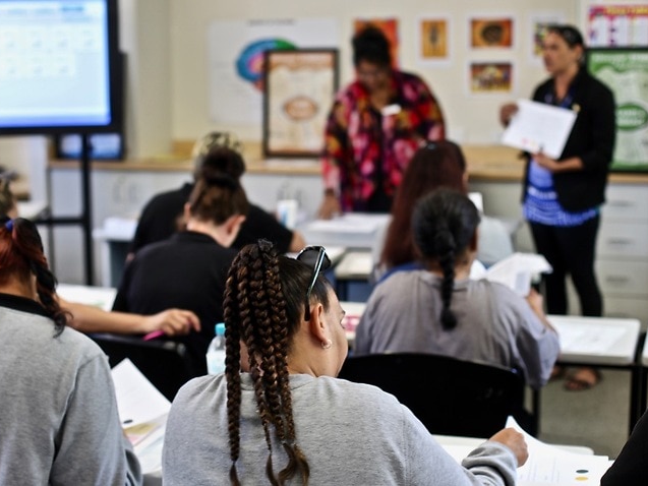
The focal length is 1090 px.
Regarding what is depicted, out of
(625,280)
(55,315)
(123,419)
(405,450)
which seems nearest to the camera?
(405,450)

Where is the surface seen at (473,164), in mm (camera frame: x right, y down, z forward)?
(881, -465, 6444)

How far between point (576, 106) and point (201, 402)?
3505 mm

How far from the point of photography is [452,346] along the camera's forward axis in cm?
279

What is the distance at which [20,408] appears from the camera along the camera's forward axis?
6.71ft

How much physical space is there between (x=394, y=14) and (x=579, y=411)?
9.54ft

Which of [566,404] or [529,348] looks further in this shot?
[566,404]

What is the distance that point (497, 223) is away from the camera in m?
3.96

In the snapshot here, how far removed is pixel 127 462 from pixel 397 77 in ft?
11.8

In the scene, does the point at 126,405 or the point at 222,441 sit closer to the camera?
the point at 222,441

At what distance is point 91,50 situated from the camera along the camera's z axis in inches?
198

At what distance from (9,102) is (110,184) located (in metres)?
1.59

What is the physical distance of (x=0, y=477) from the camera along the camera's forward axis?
203 centimetres

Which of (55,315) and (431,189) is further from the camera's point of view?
(431,189)

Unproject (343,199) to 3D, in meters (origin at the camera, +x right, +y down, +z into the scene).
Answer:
(0.10, -0.22, 5.63)

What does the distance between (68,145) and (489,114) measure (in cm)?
256

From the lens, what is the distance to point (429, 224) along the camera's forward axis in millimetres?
2833

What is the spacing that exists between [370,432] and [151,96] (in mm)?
5513

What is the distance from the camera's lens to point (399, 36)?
21.6ft

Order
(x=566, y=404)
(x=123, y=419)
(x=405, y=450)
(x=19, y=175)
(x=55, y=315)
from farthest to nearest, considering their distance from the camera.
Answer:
(x=19, y=175) > (x=566, y=404) > (x=123, y=419) > (x=55, y=315) > (x=405, y=450)

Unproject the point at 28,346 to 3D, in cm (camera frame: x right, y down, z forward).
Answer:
(-57, 20, 207)

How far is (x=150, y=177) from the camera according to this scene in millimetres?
6476

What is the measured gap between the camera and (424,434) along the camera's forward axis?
5.03 feet
